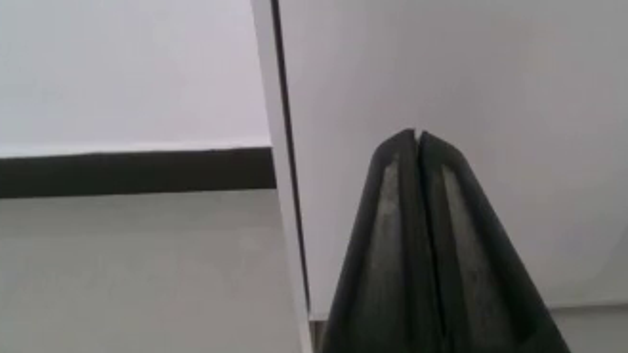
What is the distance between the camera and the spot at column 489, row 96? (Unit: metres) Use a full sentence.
The depth of the spot at column 489, row 96 is 0.304 m.
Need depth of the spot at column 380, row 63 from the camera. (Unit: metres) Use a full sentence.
Looking through the camera, the spot at column 380, row 63 is about 0.287 m away.
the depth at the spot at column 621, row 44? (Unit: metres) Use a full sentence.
The photo places the spot at column 621, row 44 at a depth of 0.281 m.
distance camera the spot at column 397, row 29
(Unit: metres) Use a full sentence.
In this image, the depth of the spot at column 397, row 29 is roughly 0.273 m.
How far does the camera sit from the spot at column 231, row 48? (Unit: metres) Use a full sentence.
The depth at the spot at column 231, row 48 is 0.566 m.
